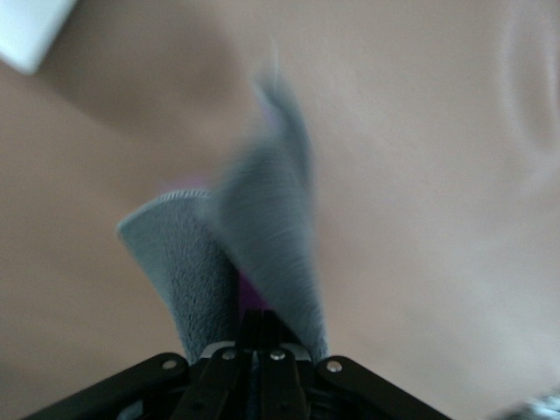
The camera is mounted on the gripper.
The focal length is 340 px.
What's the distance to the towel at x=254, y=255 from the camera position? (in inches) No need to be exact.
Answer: The towel at x=254, y=255 lies at roughly 7 inches from the camera.
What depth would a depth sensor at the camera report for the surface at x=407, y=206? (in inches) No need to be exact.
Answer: Measured from the camera, the surface at x=407, y=206 is 20 inches away.
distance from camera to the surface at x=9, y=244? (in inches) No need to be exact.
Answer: The surface at x=9, y=244 is at a depth of 16 inches.
